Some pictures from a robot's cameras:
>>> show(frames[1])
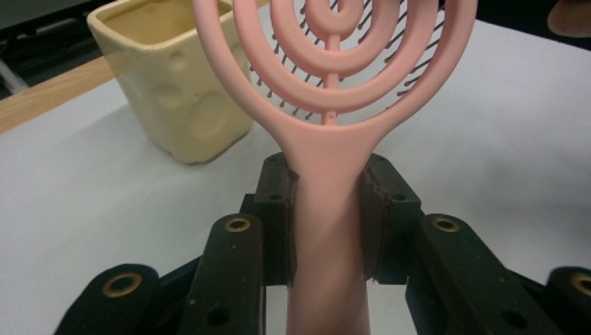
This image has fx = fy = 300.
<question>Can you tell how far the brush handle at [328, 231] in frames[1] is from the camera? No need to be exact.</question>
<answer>3 inches</answer>
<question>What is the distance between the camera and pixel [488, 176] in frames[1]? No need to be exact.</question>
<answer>10 inches</answer>
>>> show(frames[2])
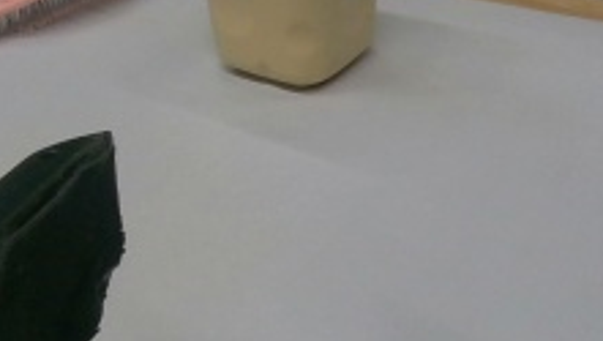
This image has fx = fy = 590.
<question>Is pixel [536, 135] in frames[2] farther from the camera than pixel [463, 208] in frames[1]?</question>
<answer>yes</answer>
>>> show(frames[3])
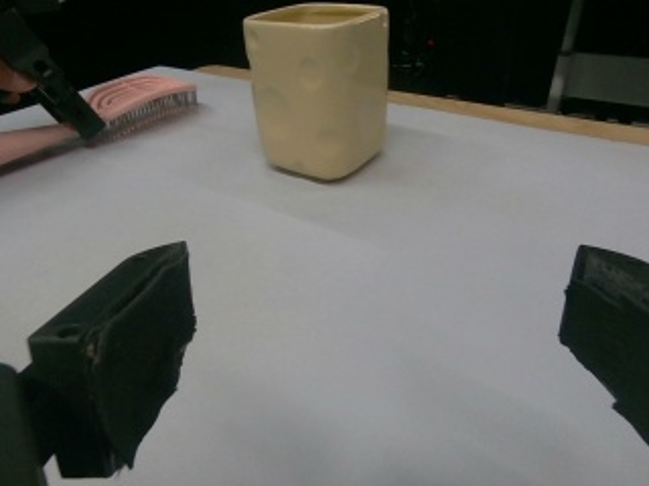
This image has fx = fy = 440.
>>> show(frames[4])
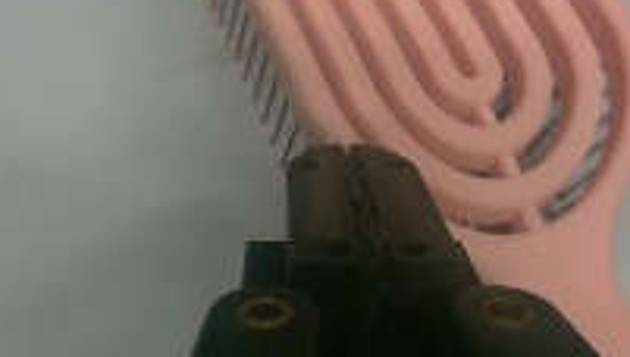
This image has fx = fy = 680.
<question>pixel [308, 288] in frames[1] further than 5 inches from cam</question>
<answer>no</answer>
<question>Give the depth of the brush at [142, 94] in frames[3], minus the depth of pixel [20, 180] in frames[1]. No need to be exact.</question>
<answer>7 inches</answer>
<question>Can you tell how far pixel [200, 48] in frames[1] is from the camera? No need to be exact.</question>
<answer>7 inches</answer>
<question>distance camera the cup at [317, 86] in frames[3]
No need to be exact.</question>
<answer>11 inches</answer>
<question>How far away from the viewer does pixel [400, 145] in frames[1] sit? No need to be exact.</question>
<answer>11 inches</answer>
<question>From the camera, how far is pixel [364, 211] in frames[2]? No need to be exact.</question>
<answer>10 inches</answer>
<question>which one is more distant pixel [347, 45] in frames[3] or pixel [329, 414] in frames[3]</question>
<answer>pixel [347, 45] in frames[3]</answer>
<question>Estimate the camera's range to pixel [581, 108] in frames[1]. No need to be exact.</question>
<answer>12 inches</answer>
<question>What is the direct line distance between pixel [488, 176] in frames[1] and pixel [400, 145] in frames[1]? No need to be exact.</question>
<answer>3 inches</answer>
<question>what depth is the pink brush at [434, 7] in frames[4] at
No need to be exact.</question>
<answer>5 inches</answer>
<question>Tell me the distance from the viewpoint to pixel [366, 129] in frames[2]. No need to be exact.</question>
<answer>12 inches</answer>
